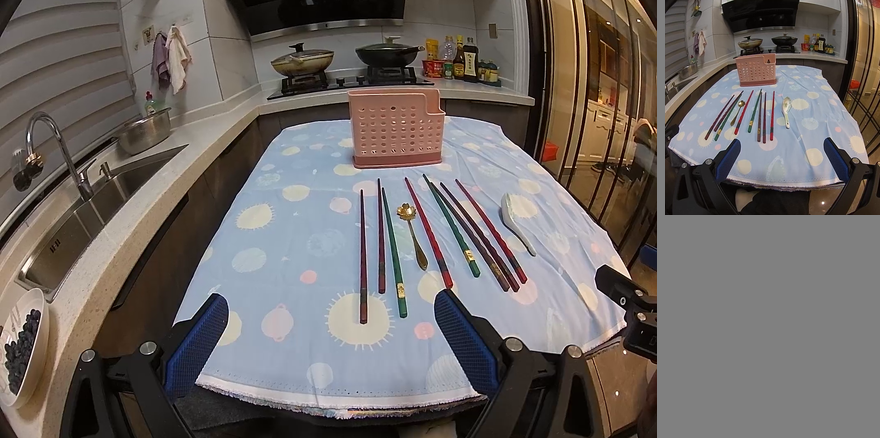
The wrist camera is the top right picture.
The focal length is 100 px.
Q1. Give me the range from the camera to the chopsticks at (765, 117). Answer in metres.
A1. 0.304 m

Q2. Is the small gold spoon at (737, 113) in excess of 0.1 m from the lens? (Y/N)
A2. Y

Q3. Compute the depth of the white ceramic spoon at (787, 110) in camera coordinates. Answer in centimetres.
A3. 32.5 cm

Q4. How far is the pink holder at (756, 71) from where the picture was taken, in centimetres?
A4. 45.0 cm

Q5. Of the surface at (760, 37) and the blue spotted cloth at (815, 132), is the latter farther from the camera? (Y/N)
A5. N

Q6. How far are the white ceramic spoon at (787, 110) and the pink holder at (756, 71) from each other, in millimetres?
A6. 244 mm

